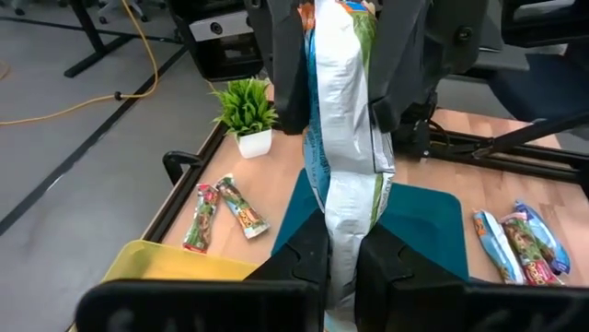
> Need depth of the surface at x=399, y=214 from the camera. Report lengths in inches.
Approx. 20.3 in.
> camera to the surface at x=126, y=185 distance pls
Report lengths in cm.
Approx. 166.2 cm.
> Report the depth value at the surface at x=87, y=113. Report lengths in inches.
Approx. 82.9 in.
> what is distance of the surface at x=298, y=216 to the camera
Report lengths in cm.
Approx. 49.7 cm.
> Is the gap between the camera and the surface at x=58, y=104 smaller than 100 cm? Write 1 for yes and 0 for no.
0
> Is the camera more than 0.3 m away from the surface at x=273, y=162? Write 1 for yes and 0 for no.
1
